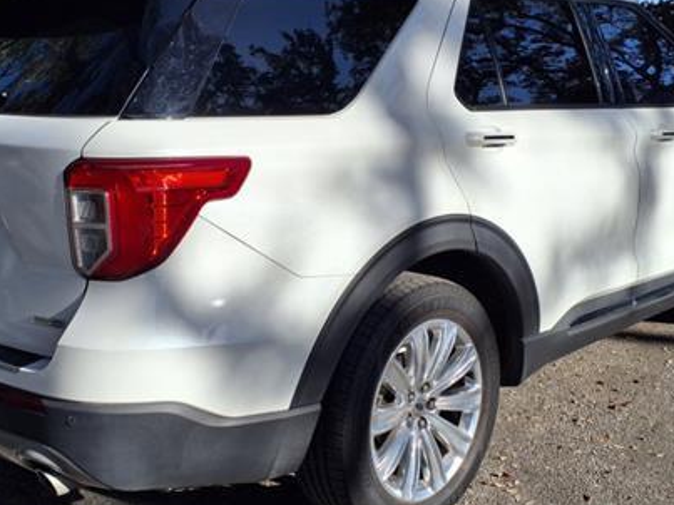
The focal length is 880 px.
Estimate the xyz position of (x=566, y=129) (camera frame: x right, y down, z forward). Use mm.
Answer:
(857, -461, 3299)

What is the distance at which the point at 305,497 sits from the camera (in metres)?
2.87

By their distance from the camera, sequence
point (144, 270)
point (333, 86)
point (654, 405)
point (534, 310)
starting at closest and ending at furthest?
point (144, 270), point (333, 86), point (534, 310), point (654, 405)

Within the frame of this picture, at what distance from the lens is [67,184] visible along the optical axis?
2203 millimetres

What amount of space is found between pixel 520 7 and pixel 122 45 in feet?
5.51

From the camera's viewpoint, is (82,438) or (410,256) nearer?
(82,438)

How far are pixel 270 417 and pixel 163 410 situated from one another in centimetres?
32

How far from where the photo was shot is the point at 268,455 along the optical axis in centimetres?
248

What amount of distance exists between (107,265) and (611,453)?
224 cm

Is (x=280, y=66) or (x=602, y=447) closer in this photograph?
(x=280, y=66)

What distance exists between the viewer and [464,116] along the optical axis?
2.91 metres

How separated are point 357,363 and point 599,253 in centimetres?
138

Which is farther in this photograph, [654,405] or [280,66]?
[654,405]

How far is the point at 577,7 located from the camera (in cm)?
364

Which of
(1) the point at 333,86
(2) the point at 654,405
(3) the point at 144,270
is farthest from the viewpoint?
(2) the point at 654,405

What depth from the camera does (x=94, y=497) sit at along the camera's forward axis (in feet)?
10.6

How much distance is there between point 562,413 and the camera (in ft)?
12.8

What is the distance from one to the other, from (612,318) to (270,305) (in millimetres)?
1837

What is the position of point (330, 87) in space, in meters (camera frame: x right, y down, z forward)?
(-0.02, -0.49, 2.60)

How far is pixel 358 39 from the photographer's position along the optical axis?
271cm

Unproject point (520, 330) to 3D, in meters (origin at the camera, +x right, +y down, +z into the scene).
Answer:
(0.65, 0.27, 3.17)

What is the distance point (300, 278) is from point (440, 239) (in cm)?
55

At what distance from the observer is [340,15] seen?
8.86 feet
